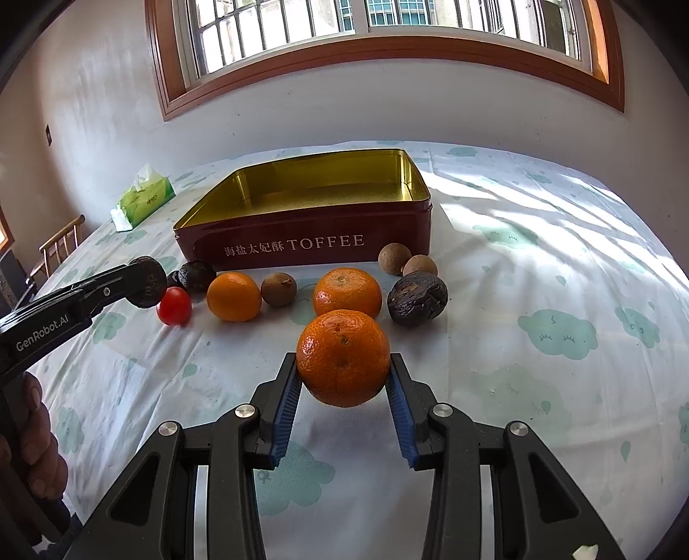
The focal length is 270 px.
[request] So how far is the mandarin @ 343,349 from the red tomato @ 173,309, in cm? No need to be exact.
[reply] 15
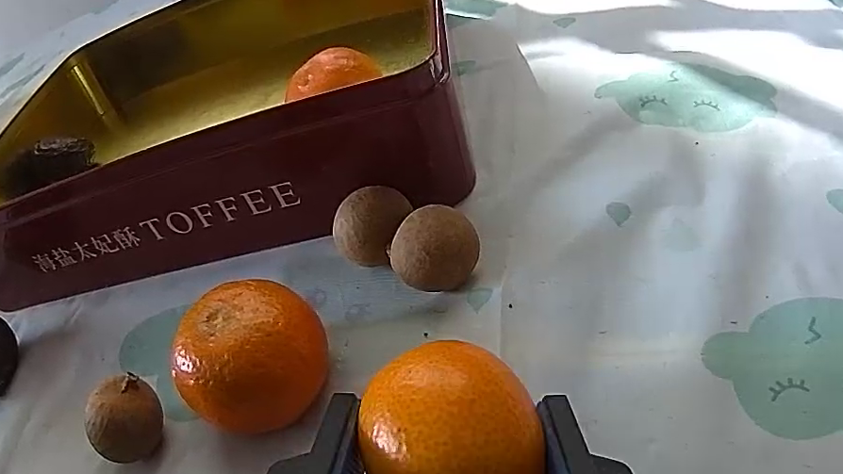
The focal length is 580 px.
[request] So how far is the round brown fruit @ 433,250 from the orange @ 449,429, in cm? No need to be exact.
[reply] 7
